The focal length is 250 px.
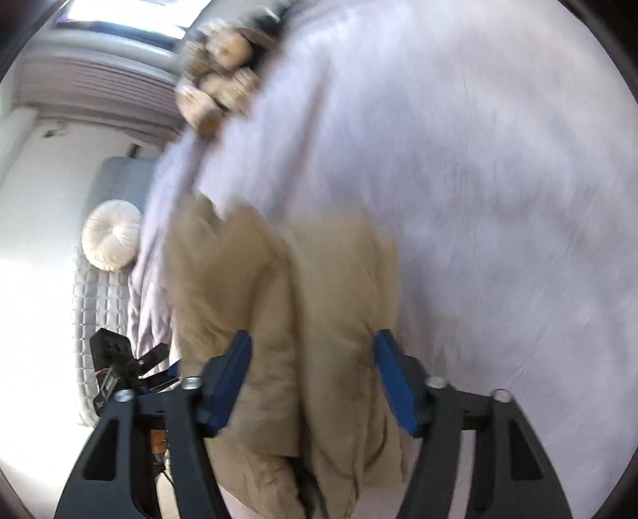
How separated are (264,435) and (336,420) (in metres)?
0.039

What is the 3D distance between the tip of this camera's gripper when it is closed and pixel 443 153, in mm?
150

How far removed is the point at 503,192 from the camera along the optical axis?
0.109 m

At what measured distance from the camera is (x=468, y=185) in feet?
0.416

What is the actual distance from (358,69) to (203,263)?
268 mm

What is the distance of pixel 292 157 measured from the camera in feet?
0.884

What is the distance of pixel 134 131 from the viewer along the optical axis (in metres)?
1.409

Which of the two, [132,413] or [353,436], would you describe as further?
[353,436]

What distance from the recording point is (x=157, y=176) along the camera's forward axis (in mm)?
1052

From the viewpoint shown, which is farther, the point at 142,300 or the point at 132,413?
the point at 142,300

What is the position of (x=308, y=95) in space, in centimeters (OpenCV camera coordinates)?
(-0.7, -23.8, 26.9)

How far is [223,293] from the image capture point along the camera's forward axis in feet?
0.405

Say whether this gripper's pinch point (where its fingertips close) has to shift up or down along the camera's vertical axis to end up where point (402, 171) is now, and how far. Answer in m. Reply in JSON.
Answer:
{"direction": "up", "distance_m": 0.111}

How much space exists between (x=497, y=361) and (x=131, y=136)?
7.919ft

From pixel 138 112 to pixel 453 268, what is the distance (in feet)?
7.191

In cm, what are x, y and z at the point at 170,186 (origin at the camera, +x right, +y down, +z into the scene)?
(-43.2, -25.9, 62.1)

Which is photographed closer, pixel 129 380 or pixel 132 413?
pixel 132 413

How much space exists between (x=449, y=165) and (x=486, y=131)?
4.1 cm

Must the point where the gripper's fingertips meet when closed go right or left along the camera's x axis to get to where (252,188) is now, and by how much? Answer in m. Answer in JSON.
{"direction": "left", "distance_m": 0.086}

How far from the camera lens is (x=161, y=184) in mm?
952

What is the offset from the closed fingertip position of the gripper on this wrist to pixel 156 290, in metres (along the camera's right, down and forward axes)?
(-0.462, 0.019, 0.484)

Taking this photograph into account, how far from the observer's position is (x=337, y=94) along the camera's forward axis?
0.742 ft

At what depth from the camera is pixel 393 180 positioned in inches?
6.63

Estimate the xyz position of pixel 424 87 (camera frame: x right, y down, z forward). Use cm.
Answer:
(9.5, -15.8, 15.0)

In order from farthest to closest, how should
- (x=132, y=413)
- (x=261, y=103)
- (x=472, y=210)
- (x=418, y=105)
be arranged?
1. (x=261, y=103)
2. (x=418, y=105)
3. (x=472, y=210)
4. (x=132, y=413)

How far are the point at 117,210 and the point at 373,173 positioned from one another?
1350 millimetres

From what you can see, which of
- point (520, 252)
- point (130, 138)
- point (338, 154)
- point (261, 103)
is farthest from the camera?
point (130, 138)
